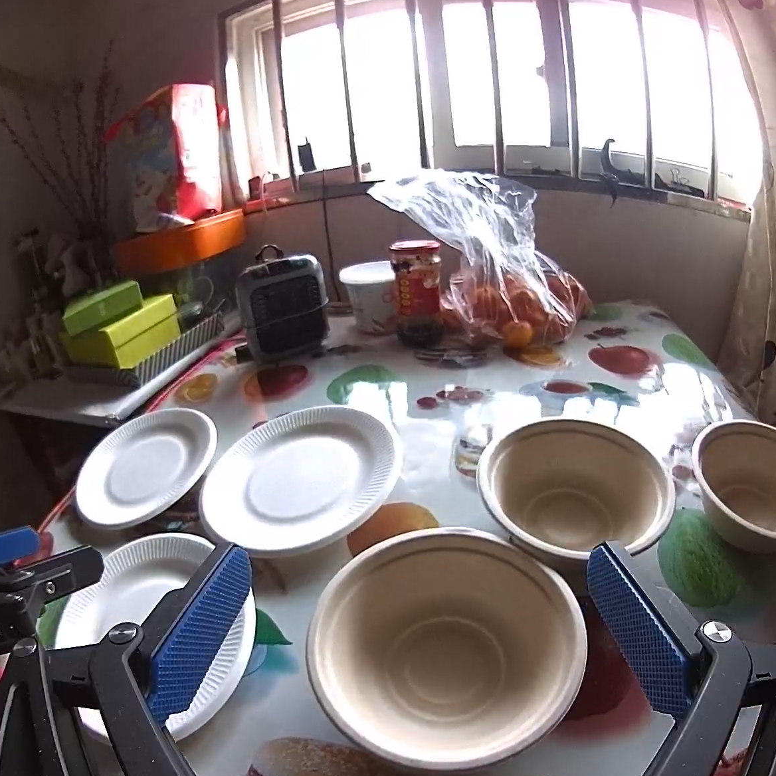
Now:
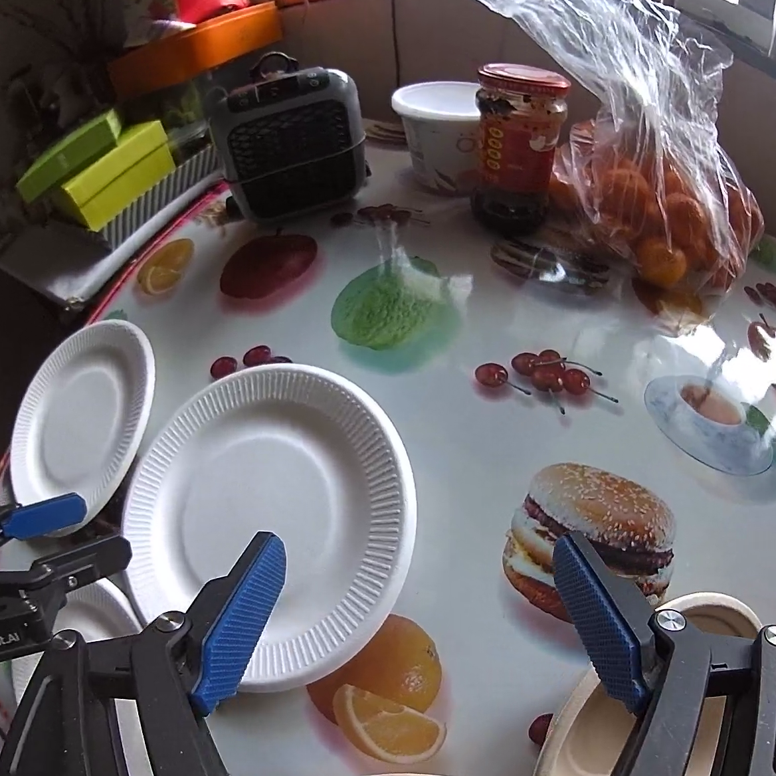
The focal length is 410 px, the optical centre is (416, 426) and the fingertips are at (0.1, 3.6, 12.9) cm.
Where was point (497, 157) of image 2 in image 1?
[407, 297]
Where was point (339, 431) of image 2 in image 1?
[355, 430]
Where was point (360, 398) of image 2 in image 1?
[367, 413]
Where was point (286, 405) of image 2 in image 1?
[317, 425]
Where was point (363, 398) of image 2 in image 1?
[369, 413]
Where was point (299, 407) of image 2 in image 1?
[327, 424]
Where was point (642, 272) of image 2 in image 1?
[505, 341]
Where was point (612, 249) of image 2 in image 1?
[484, 333]
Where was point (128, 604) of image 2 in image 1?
[210, 543]
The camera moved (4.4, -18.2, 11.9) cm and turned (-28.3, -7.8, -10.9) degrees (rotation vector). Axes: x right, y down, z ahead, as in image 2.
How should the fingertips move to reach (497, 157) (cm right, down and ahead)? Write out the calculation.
Same point in image 1: (407, 297)
Lens distortion: too large to triangulate
Depth ≈ 24.5 cm
Right of the camera ≈ 5.8 cm
Down from the camera ≈ -19.4 cm
From the fingertips = (right, down, depth) − fingertips = (5.8, -19.4, 24.5) − (0.1, 3.6, 12.9) = (5.7, -23.0, 11.6) cm
Between the fingers? no
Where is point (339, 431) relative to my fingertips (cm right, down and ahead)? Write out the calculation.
Same point in image 1: (355, 430)
Lens distortion: small
Corrected for the turn = (355, 430) rotated by (28.3, 7.8, 10.9) degrees = (429, 204)
Parallax in y = 204 − 431 = -227 px
Pixels from centre = 204 − 426 = -222 px
Depth = (focal length × move down − pixels from centre × move ahead) ÷ parallax = (410 × (-18.2) − (-222) × 11.9) ÷ (-227) = (-7462 − (-2641.8)) ÷ (-227) = -4820.2 ÷ (-227) = 21.2 cm
Right of the camera = (x − centre x) × depth ÷ focal length = (339 − 416) × 21.2 ÷ 410 = -4.0 cm
Down from the camera = (y − centre y) × depth ÷ focal length = (431 − 426) × 21.2 ÷ 410 = 0.3 cm
From the fingertips = (right, down, depth) − fingertips = (-4.0, 0.3, 21.2) − (0.1, 3.6, 12.9) = (-4.1, -3.3, 8.3) cm
Between the fingers? no
